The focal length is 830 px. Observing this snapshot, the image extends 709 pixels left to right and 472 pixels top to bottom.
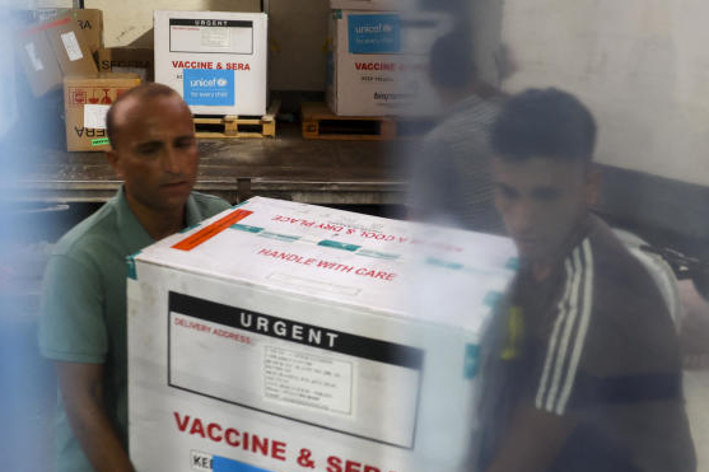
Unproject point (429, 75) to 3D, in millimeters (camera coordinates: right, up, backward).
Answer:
(62, 132, -697)

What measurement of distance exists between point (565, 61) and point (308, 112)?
4.67 meters

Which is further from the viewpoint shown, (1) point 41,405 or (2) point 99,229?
(2) point 99,229

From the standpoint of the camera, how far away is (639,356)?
65cm

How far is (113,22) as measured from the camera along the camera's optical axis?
20.3 feet

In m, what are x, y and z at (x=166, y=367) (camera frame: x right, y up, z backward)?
(-0.23, -0.16, -1.01)

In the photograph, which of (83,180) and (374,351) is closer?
(374,351)

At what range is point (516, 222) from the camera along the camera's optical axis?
0.67 metres

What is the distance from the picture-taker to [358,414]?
2.78 feet

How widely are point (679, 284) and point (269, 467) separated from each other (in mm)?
530

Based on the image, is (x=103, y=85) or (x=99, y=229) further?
(x=103, y=85)

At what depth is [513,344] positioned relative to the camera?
693mm

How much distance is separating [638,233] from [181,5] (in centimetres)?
596

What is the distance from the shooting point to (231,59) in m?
4.94

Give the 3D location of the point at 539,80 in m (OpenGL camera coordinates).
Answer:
(0.15, 0.12, -0.67)

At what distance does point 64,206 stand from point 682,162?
3713mm

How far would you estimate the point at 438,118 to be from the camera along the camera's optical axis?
0.69m

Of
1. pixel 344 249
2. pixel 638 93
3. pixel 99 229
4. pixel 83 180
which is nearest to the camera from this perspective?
pixel 638 93

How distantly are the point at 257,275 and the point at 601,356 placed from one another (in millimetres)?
429

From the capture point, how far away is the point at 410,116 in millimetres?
722

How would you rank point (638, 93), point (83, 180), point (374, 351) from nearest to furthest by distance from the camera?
point (638, 93) → point (374, 351) → point (83, 180)

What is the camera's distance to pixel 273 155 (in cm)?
461

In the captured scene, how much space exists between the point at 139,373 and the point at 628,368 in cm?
62
